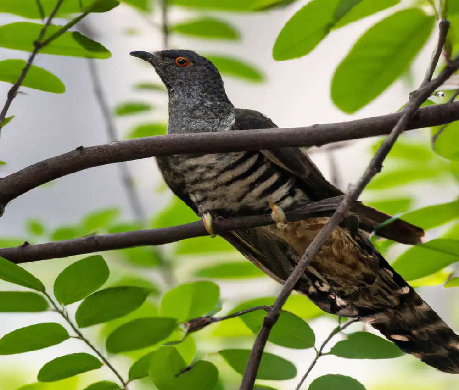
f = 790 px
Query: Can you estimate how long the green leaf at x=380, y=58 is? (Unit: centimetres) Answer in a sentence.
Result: At its longest, the green leaf at x=380, y=58 measures roughly 5.5 cm.
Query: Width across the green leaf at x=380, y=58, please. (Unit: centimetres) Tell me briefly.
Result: Edge to edge, the green leaf at x=380, y=58 spans 2.4 cm.
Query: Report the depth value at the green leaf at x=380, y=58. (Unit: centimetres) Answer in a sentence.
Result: The camera depth at the green leaf at x=380, y=58 is 34.1 cm.
